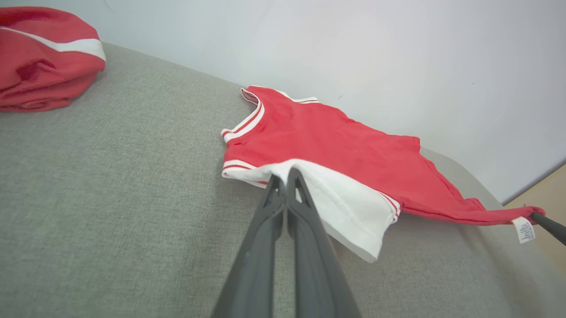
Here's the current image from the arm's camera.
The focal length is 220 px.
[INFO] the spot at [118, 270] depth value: 13 centimeters
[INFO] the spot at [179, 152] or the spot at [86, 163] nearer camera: the spot at [86, 163]
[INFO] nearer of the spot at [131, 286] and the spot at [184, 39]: the spot at [131, 286]
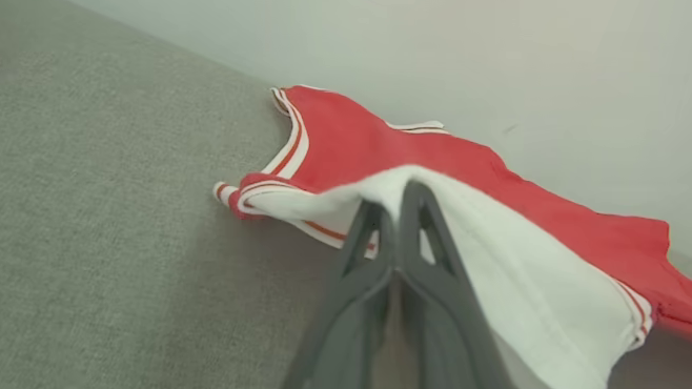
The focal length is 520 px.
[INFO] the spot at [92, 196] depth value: 23 centimeters
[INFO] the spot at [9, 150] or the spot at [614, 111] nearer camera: the spot at [9, 150]
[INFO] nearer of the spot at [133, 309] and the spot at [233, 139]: the spot at [133, 309]
